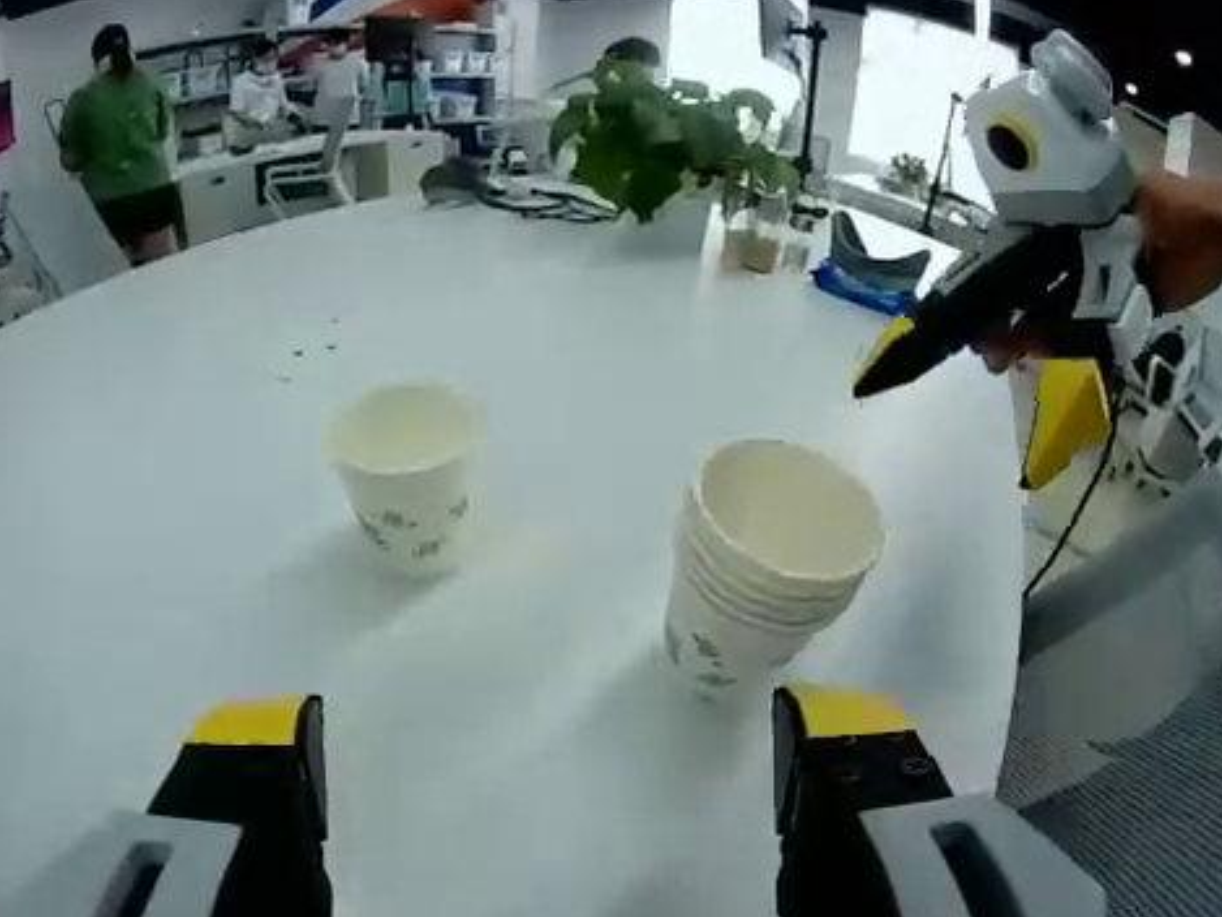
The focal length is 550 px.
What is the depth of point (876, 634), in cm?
25.7
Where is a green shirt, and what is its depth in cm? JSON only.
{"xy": [121, 168], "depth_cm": 147.0}
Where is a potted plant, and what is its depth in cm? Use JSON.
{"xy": [670, 149], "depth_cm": 67.6}
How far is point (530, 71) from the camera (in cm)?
546.3
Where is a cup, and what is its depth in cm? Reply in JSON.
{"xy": [399, 449], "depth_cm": 24.8}
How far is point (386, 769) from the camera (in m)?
0.20
